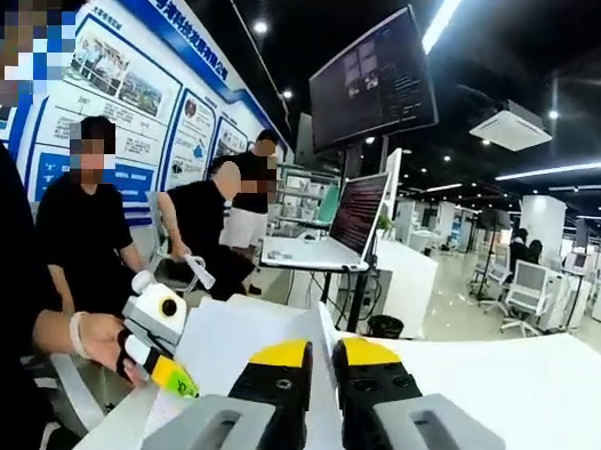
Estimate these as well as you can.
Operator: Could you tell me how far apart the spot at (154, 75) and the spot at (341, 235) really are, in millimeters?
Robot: 1754
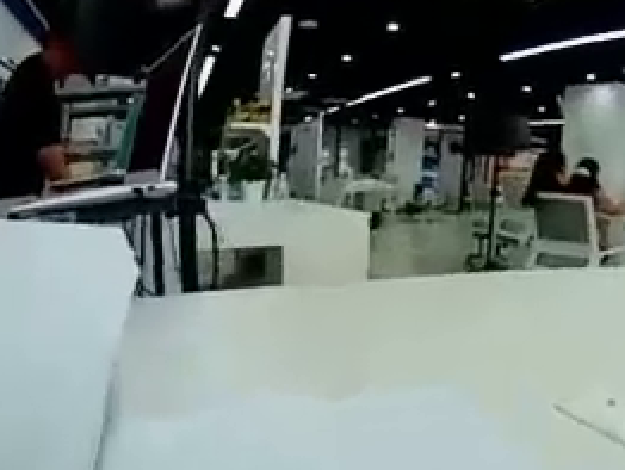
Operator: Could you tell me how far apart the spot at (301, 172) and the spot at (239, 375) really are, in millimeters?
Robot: 3553
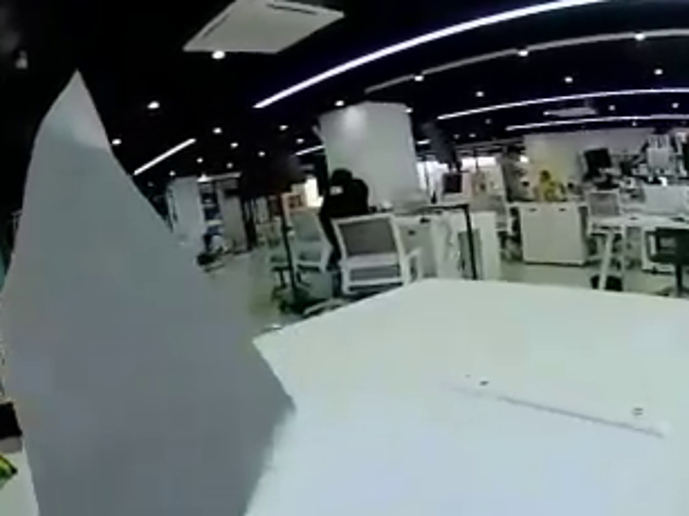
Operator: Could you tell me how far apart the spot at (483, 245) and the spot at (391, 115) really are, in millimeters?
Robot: 2086
